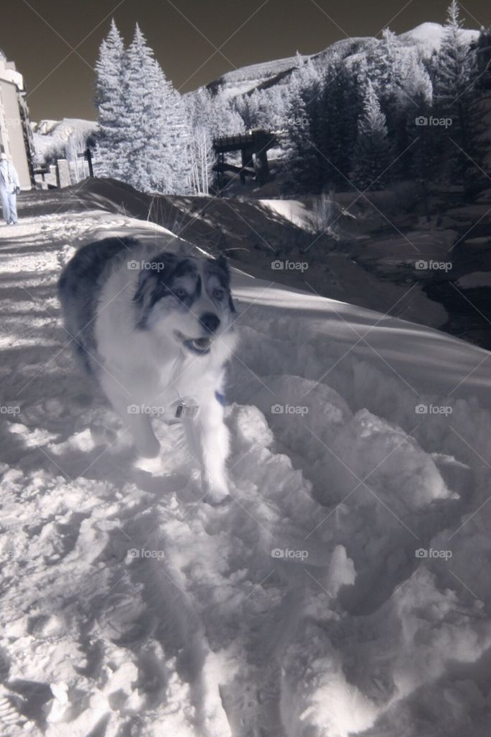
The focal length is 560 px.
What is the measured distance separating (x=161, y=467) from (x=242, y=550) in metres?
1.22

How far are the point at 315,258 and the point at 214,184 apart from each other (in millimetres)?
14281

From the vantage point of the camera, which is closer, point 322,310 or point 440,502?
point 440,502

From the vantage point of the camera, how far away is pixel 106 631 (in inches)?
98.5

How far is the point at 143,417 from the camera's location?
410 centimetres

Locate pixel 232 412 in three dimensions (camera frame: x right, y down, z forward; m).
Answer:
(-0.10, 0.35, 4.46)

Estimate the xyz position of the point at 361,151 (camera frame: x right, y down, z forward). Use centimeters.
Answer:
(623, -1164, 3021)

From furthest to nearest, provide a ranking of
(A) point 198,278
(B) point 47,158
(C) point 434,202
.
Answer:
(B) point 47,158
(C) point 434,202
(A) point 198,278

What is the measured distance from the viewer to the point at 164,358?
3.92 meters

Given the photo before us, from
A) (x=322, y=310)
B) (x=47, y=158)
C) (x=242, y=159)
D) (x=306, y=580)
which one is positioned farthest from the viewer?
(x=47, y=158)

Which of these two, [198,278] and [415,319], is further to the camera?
[415,319]

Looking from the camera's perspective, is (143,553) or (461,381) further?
(461,381)

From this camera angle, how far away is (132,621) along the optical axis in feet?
8.43

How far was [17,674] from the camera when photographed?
88.6 inches

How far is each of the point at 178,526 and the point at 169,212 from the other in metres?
25.7

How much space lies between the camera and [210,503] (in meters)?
3.47

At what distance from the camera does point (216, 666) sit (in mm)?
2267

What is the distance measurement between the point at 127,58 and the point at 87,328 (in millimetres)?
38234

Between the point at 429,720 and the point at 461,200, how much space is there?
1166 inches

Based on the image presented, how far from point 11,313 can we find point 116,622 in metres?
5.86

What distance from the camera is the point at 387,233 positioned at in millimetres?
27830

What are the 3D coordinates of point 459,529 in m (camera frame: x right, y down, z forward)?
(1.04, 0.78, 2.75)

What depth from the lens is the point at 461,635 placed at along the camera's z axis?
7.26 ft
